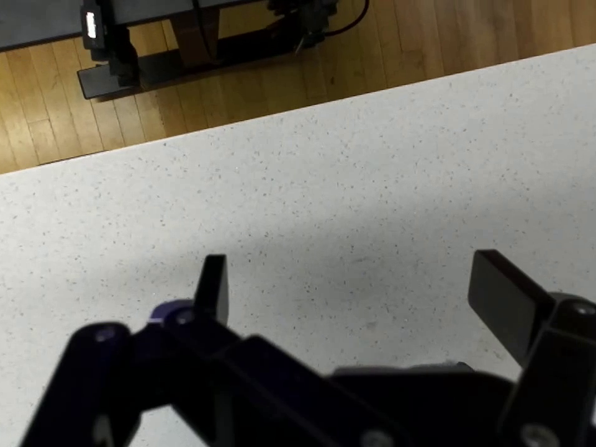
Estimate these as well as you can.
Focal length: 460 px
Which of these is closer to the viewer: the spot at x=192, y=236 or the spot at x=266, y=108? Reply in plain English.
The spot at x=192, y=236 sits closer.
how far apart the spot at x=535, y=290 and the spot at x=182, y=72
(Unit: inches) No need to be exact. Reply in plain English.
My estimate is 45in.
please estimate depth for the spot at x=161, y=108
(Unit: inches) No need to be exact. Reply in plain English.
The depth is 46in.
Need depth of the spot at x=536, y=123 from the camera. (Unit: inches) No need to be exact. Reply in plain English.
It's roughly 19in from the lens.
